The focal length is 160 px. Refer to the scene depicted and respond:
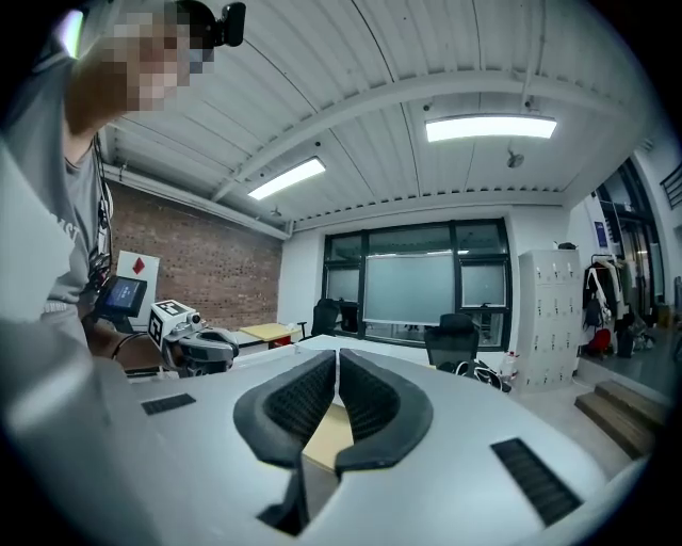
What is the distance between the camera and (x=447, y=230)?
2.617 metres

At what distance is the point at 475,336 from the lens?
1.106 metres

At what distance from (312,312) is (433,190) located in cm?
317.3

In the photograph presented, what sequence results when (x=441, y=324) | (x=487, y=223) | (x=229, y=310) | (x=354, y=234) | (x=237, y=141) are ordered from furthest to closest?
(x=354, y=234) > (x=229, y=310) > (x=487, y=223) > (x=237, y=141) > (x=441, y=324)

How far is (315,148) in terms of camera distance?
1.628 metres

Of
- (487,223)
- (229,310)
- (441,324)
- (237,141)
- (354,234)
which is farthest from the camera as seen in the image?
(354,234)

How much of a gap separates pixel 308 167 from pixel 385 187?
1.316 meters

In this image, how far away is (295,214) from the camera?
134.41 inches

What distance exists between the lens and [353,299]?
129.29 inches

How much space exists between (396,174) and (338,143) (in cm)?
92.3

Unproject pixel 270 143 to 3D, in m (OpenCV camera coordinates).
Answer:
(-0.787, -1.436, 1.458)

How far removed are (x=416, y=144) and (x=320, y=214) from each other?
234.6 cm

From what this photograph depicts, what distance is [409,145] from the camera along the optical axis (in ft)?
4.811

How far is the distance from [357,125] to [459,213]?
6.933ft

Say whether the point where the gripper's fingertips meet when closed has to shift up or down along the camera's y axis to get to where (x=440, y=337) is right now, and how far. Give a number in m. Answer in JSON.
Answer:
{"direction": "down", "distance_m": 0.508}

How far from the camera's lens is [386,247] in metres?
3.138

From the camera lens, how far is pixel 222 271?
2.671 m

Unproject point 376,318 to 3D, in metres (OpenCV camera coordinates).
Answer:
(0.697, 0.904, 2.981)

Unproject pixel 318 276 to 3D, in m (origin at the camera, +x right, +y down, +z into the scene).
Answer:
(-0.476, 0.123, 3.453)

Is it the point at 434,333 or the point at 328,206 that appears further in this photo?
the point at 328,206

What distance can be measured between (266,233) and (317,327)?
7.603ft

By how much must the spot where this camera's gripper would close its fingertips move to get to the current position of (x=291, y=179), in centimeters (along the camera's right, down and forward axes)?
(-55.1, -110.0, 156.4)

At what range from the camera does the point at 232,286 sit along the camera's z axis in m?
2.860

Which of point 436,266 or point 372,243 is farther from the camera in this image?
point 372,243

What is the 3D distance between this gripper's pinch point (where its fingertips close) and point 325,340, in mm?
876

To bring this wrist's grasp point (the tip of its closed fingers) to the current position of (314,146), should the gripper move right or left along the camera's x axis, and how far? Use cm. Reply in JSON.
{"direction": "left", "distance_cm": 28.6}

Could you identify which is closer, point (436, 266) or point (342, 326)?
point (436, 266)
